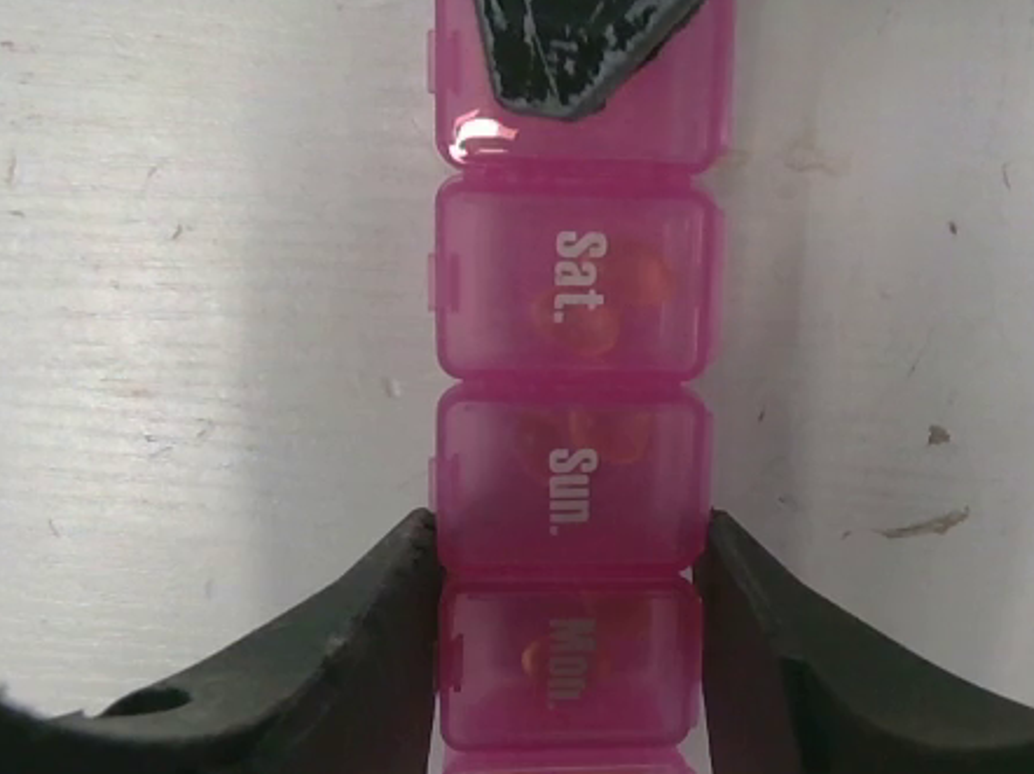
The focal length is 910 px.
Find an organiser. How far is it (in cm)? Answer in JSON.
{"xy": [543, 667], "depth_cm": 13.3}
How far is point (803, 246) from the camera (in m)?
0.149
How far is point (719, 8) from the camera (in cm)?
12.6
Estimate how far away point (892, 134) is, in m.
0.146
